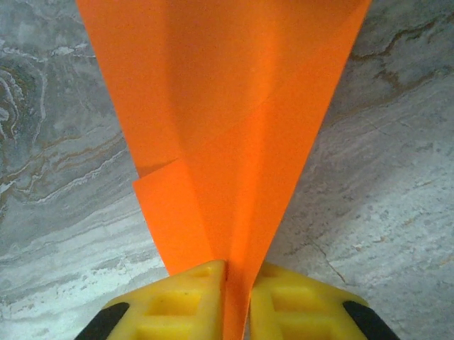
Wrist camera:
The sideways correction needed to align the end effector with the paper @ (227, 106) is 0.3 centimeters to the left.
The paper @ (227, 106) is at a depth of 10.4 centimeters.
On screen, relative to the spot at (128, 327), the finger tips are higher.
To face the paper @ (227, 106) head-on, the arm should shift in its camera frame up.
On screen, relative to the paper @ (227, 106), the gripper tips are lower.
